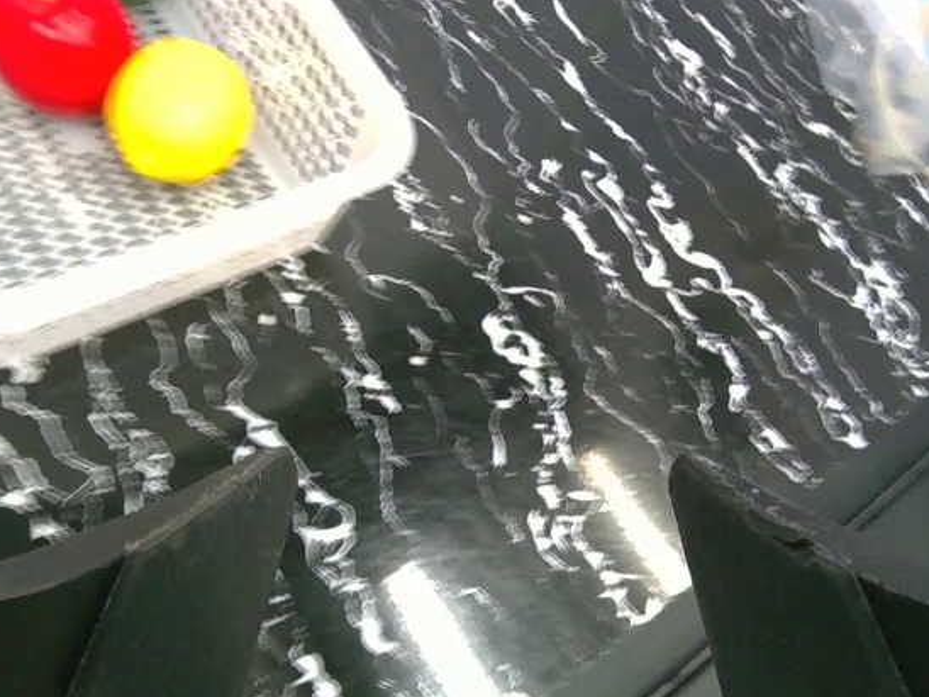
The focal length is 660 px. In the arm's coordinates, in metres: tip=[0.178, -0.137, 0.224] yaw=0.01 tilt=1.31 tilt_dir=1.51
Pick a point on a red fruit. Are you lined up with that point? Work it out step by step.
Red fruit: at (56, 29)
Where the gripper would land if lowered straight down: (378, 591)
Offset right in the picture ≈ -0.196 m
Offset up in the picture ≈ 0.263 m
Picture right, in the arm's axes = (cos(yaw), sin(yaw)) = (cos(0.01), sin(0.01)) = (1.000, 0.010)
Picture up, in the arm's axes = (-sin(yaw), cos(yaw)) = (-0.010, 1.000)
Move = offset right * picture right + offset up * picture up = -0.196 * (1.000, 0.010) + 0.263 * (-0.010, 1.000) = (-0.199, 0.261) m
Goal = tip + move = (0.178, -0.137) + (-0.199, 0.261) = (-0.021, 0.124) m
Distance to move = sqrt((-0.199)^2 + 0.261^2) = 0.328 m
Lined up (within 0.02 m)? 0.328 >= 0.02, so no
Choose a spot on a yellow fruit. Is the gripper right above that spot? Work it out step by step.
Yellow fruit: at (177, 104)
Where the gripper would land if lowered straight down: (378, 591)
Offset right in the picture ≈ -0.132 m
Offset up in the picture ≈ 0.229 m
Picture right, in the arm's axes = (cos(yaw), sin(yaw)) = (cos(0.01), sin(0.01)) = (1.000, 0.010)
Picture up, in the arm's axes = (-sin(yaw), cos(yaw)) = (-0.010, 1.000)
Move = offset right * picture right + offset up * picture up = -0.132 * (1.000, 0.010) + 0.229 * (-0.010, 1.000) = (-0.134, 0.228) m
Goal = tip + move = (0.178, -0.137) + (-0.134, 0.228) = (0.044, 0.091) m
Distance to move = sqrt((-0.134)^2 + 0.228^2) = 0.264 m
Lined up (within 0.02 m)? 0.264 >= 0.02, so no
